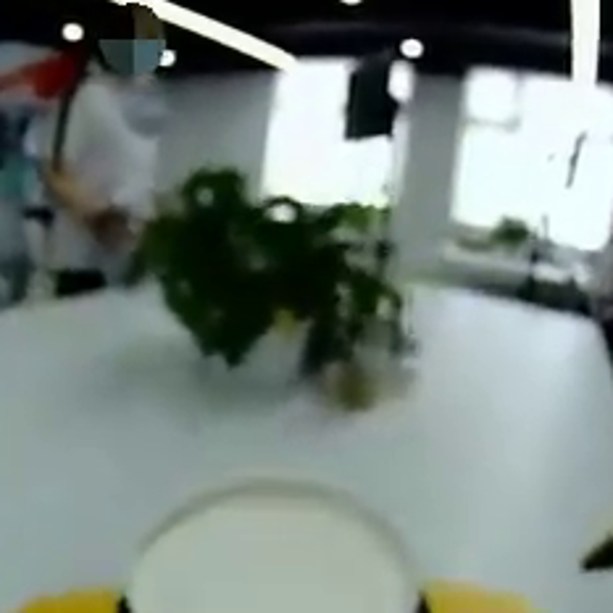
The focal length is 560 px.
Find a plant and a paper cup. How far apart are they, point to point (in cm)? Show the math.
Plant: pixel (243, 267), depth ≈ 67.1 cm
Paper cup: pixel (272, 595), depth ≈ 8.8 cm
Difference across the image ≈ 14.2 cm
Depth difference = 67.1 - 8.8 = 58.3 cm
Total distance = √(difference across the image² + depth difference²) = √(14.2² + 58.3²) = 60.0 cm
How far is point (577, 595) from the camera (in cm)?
39.5
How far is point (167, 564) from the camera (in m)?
0.095
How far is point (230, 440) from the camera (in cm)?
65.1
